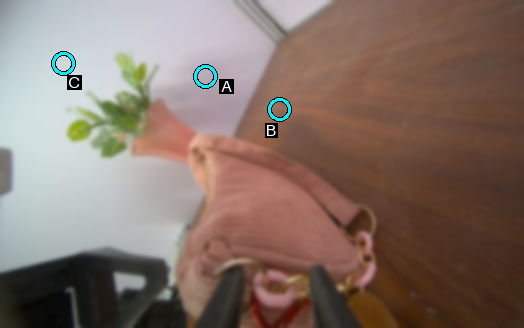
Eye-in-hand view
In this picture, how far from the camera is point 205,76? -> 61.5 cm
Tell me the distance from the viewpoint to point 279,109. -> 43.3 cm
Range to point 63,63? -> 47.4 cm
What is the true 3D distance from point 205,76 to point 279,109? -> 34.0 cm
